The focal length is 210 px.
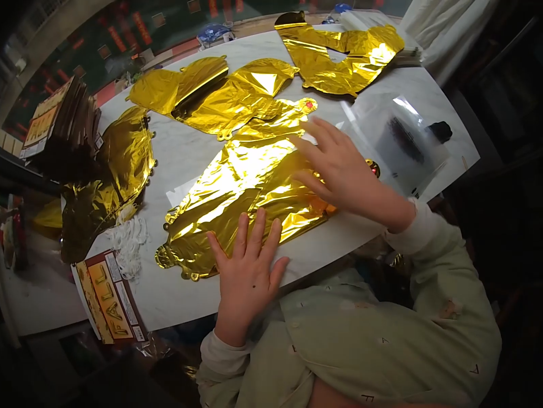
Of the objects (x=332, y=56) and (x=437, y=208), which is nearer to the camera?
(x=332, y=56)

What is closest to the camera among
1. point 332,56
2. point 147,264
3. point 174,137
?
point 147,264

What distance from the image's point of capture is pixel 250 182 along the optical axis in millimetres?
366

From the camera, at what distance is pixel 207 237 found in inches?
13.69

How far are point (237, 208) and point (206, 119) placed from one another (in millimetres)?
198

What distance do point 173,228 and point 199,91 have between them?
29.4 cm

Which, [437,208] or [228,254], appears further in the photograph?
[437,208]

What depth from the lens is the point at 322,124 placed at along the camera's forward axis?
0.985 feet

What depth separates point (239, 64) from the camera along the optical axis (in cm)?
42.1

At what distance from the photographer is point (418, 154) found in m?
0.39

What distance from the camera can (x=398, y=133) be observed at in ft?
1.29

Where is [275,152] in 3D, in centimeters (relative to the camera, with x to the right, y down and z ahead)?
(0.7, -9.5, 37.8)

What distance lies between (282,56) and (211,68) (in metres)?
0.18

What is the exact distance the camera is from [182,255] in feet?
1.12

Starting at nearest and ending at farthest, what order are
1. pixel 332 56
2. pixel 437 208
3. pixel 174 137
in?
pixel 174 137 < pixel 332 56 < pixel 437 208

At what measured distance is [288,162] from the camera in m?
0.38

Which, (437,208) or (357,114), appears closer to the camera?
(357,114)

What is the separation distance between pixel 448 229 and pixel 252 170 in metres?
0.36

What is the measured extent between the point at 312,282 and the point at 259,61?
0.57 metres

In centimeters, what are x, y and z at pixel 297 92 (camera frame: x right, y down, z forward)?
(5.3, -24.1, 40.3)

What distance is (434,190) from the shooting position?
1.217 ft

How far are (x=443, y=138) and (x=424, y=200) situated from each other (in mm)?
201

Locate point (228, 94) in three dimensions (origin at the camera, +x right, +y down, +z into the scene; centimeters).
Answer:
(-9.6, -23.5, 40.0)
